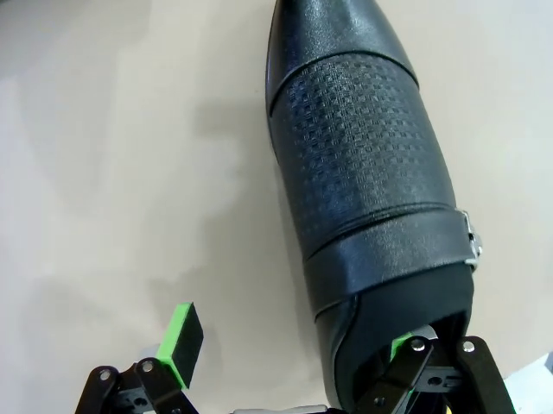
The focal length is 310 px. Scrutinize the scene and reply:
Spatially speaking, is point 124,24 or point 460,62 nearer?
point 124,24

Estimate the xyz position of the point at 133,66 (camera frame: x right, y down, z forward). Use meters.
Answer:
(-0.084, -0.083, 0.153)

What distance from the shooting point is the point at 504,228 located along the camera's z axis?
211 millimetres

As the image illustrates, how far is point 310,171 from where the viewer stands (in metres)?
0.124

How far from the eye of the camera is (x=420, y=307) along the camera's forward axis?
0.099 meters

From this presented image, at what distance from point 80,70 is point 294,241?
0.554 feet

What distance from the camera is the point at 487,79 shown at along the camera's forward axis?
0.182 m

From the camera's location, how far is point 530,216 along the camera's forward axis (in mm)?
214

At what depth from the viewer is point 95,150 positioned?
0.525 feet

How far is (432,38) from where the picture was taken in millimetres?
171

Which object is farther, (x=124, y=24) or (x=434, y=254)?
(x=124, y=24)

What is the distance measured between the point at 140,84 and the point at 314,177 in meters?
0.115

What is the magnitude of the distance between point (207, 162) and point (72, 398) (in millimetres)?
238

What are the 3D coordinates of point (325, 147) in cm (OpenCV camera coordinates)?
(1.8, -2.5, 12.0)

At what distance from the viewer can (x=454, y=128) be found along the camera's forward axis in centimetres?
18.6

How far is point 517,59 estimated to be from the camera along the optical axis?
0.594 feet

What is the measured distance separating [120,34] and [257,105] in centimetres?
9.5

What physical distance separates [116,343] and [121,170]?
0.400 ft

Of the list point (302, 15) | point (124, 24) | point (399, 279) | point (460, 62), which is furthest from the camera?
point (460, 62)

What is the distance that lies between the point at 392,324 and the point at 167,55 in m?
0.173

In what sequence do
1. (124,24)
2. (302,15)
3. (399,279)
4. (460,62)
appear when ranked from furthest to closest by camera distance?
(460,62), (124,24), (302,15), (399,279)

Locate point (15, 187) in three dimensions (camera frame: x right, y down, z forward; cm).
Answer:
(-17.6, -1.6, 15.5)

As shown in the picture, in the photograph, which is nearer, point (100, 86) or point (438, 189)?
point (438, 189)
